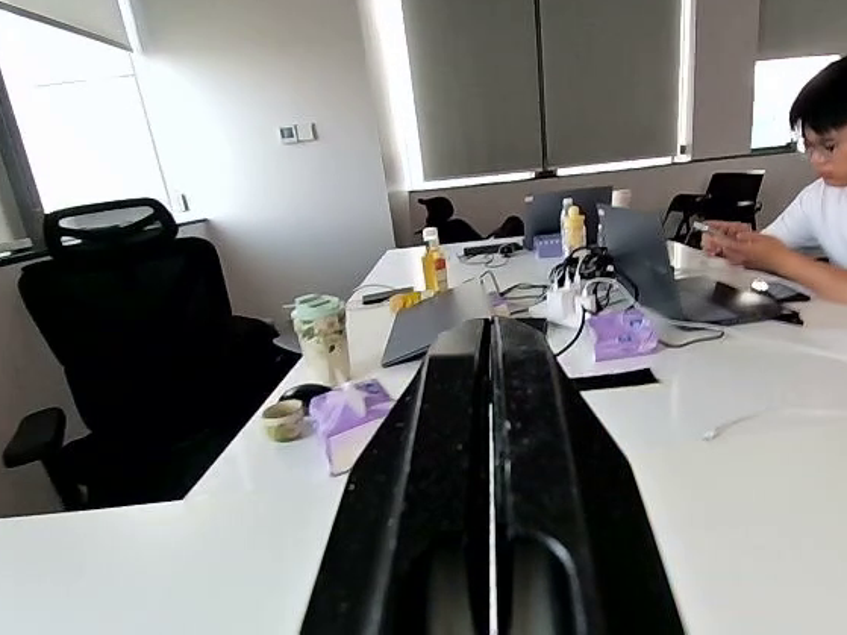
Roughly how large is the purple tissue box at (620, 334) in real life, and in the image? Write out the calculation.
True size ≈ 10.3 cm
Endpoints: (595, 338), (653, 329)
Size in the image = √((653 − 595)² + (338 − 329)²) = 59 px
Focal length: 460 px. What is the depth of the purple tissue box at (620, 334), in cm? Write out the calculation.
Depth = focal length × true size / size in the image = 460 × 10.3 / 59 = 80.3 cm
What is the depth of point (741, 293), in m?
1.038
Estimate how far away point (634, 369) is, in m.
0.758
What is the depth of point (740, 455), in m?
0.532
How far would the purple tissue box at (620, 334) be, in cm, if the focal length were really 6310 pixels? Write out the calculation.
Depth = focal length × true size / size in the image = 6310 × 10.3 / 59 = 1101.6 cm
